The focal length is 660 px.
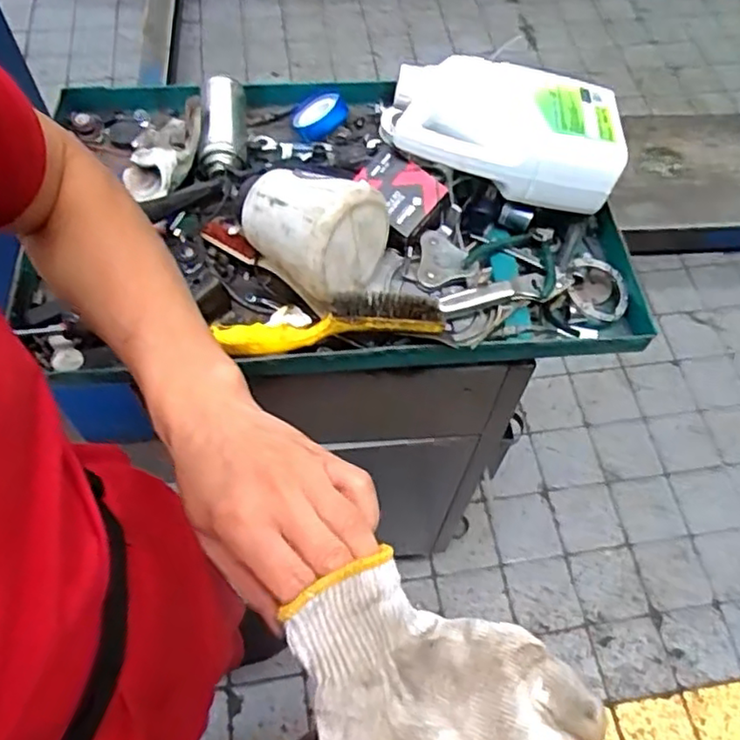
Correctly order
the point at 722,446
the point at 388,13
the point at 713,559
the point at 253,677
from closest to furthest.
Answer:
the point at 253,677
the point at 713,559
the point at 722,446
the point at 388,13

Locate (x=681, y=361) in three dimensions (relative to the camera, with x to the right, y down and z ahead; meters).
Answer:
(0.863, -0.023, 1.825)

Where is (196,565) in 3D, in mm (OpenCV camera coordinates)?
(-142, 160, 539)

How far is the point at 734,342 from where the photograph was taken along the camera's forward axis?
6.145 feet

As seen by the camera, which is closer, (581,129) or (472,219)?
(581,129)

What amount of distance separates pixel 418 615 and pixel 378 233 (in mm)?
429

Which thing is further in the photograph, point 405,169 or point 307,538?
point 405,169

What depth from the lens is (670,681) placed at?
4.603ft

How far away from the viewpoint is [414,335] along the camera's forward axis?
675mm

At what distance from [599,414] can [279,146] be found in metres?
1.195

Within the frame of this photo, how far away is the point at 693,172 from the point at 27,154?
2.201m

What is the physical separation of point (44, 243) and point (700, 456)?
1648 millimetres

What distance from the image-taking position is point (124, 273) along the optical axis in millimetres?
440

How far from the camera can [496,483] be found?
1629mm

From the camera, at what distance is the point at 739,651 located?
1435 mm

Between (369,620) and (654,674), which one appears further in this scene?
(654,674)

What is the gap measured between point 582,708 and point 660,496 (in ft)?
4.564

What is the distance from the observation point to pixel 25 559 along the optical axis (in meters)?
0.321

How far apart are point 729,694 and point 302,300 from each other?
130.4cm

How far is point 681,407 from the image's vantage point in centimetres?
175.5

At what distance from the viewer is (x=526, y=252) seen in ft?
2.572

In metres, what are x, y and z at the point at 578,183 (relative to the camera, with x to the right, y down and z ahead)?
(0.226, -0.203, 0.716)

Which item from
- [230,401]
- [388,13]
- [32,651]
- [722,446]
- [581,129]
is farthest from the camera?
[388,13]
